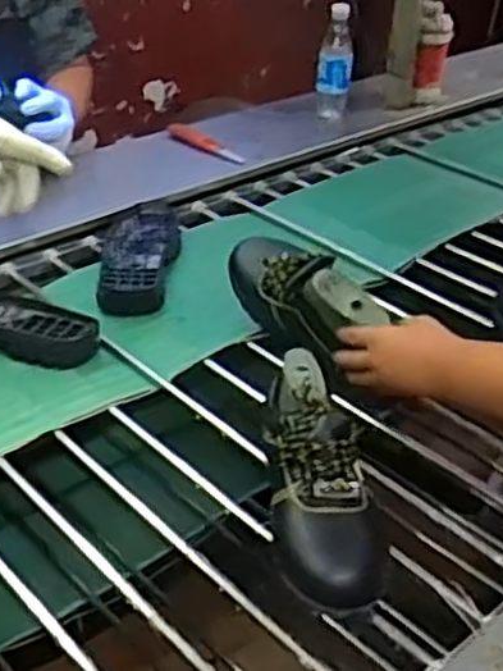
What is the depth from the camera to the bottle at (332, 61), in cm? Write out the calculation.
Opposite edges: (341, 2), (328, 120)
Physical size parallel to the image plane ≈ 22.6 cm
Size in the image = √((341 − 328)² + (120 − 2)²) = 119 px
Focal length ≈ 900 px
Depth = focal length × physical size / size in the image = 900 × 22.6 / 119 = 170.9 cm
